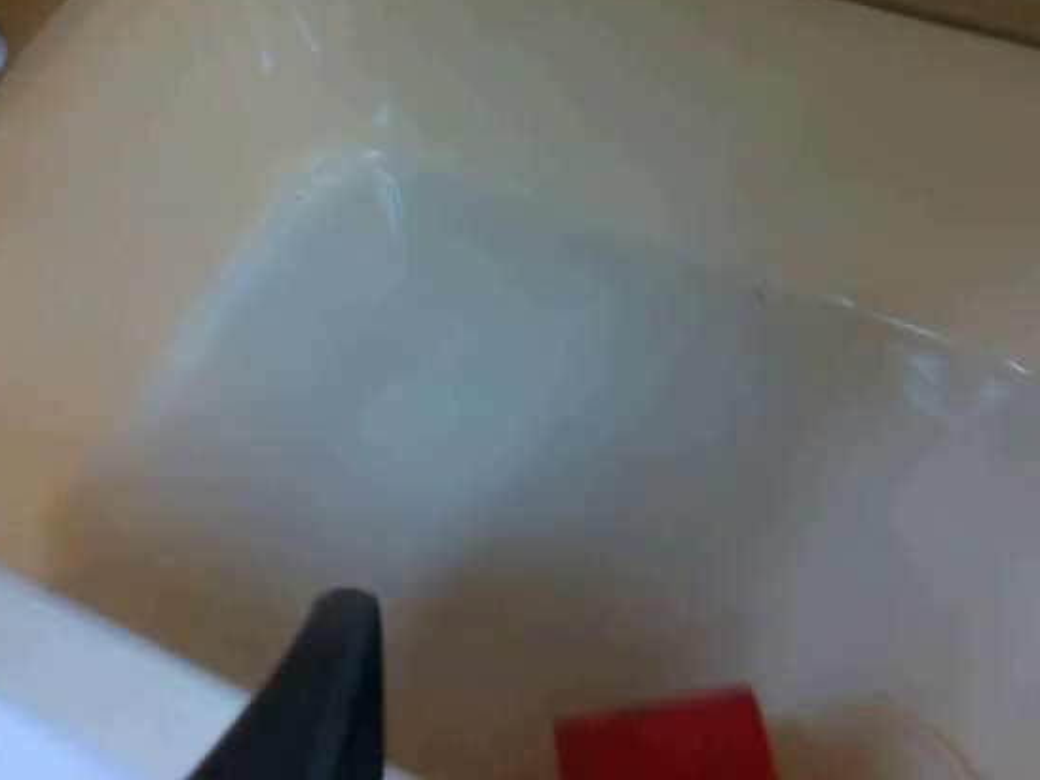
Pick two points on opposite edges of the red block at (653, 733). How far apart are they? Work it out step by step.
Real span ≈ 5.7 cm
Endpoints: (555, 733), (765, 733)
Span in pixels = 765 − 555 = 210 px
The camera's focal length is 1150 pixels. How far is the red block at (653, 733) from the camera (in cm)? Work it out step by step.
Distance = focal length × real span / span in pixels = 1150 × 5.7 / 210 = 31.2 cm
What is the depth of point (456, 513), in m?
0.375
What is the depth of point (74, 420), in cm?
37.6
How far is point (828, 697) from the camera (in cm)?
33.8
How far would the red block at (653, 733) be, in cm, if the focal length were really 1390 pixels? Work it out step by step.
Distance = focal length × real span / span in pixels = 1390 × 5.7 / 210 = 37.7 cm
